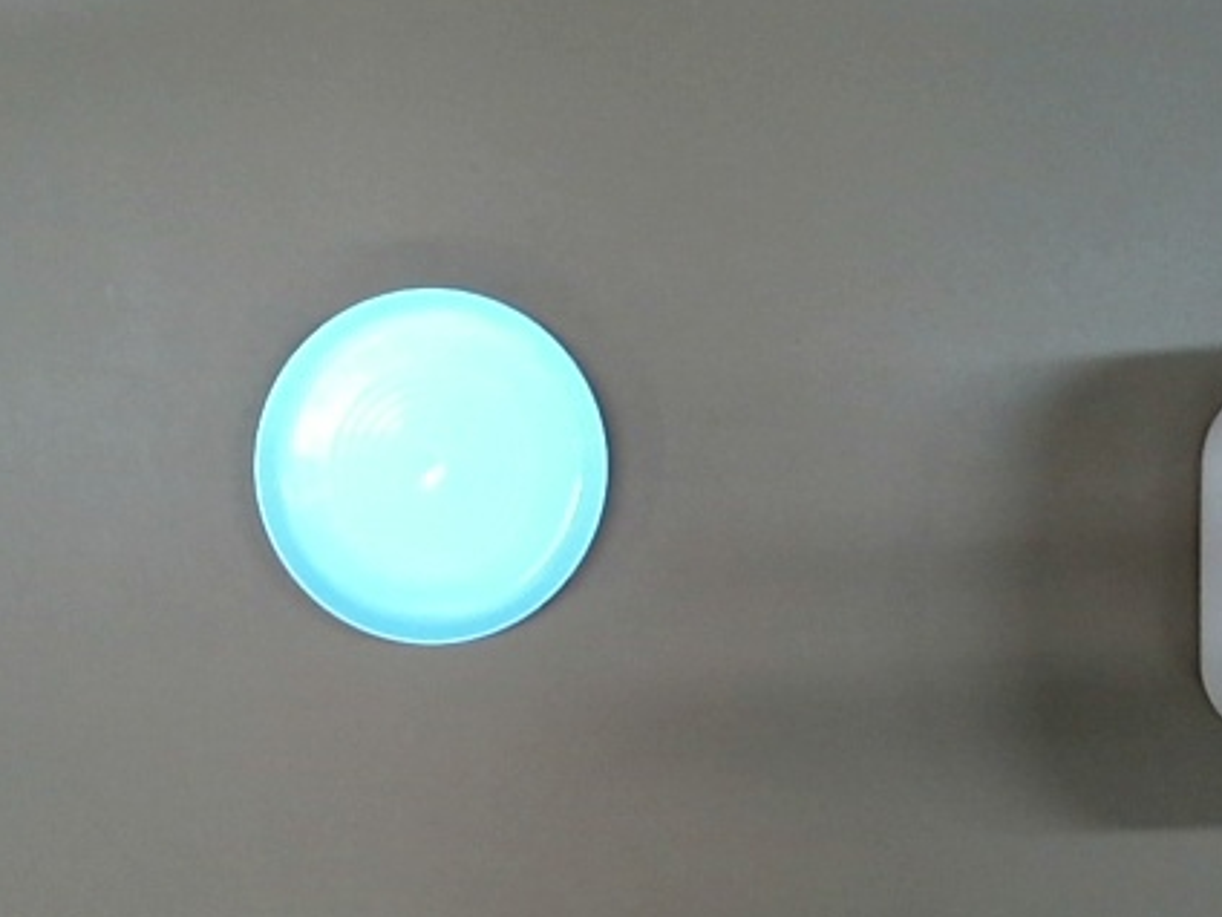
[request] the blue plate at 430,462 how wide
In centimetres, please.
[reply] 19
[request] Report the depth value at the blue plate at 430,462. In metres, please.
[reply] 0.60
